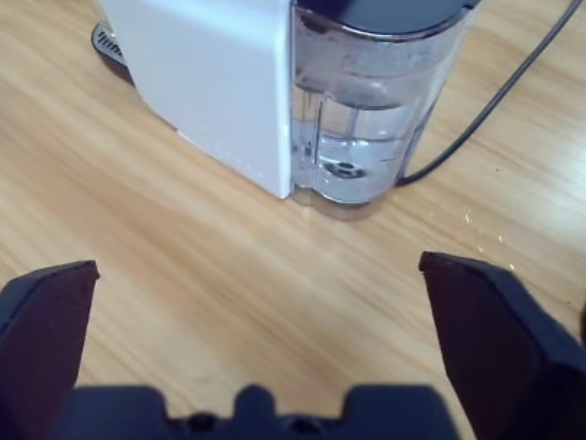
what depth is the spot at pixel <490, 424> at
8.6 cm
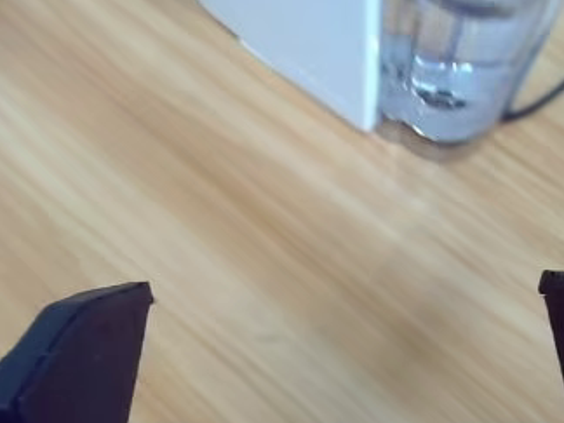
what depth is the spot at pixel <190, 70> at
41.8 cm
